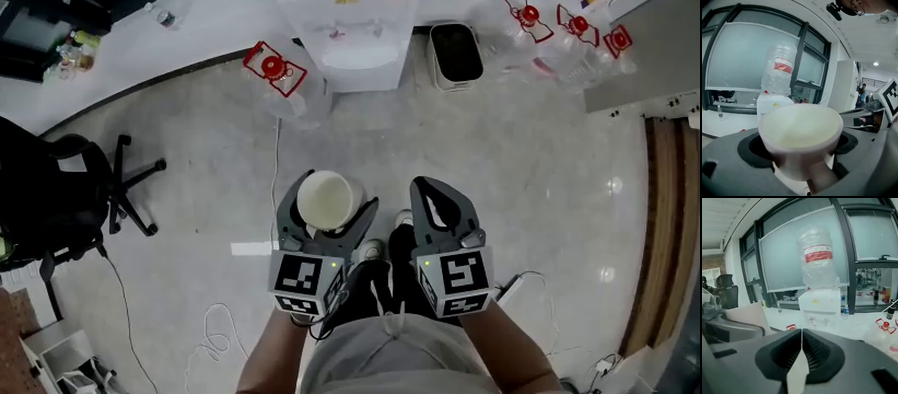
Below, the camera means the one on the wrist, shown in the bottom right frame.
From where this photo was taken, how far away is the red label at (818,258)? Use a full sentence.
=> In camera coordinates, the red label at (818,258) has a depth of 40.9 cm.
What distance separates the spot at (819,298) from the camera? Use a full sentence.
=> The spot at (819,298) sits 44.7 cm from the camera.
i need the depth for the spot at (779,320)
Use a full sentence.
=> The distance from the camera to the spot at (779,320) is 108.8 cm.
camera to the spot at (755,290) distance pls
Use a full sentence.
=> Seen from the camera, the spot at (755,290) lies at a depth of 194.8 cm.
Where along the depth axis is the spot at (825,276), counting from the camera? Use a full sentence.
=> Along the camera's viewing axis, the spot at (825,276) is 45.1 cm out.
